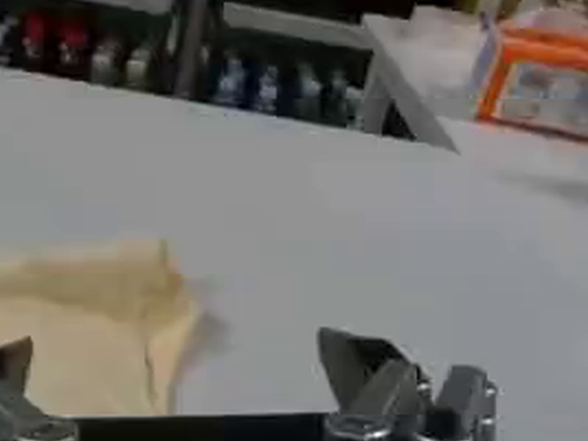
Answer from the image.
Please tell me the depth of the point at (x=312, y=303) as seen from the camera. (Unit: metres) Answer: 0.428
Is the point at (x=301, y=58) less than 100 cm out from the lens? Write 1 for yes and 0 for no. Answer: 0
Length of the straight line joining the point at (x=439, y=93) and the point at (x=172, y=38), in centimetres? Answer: 62.9
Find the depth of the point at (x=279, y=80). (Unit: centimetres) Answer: 151.4
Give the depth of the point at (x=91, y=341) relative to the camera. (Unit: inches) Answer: 13.7
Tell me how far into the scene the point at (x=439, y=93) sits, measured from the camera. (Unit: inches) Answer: 34.9
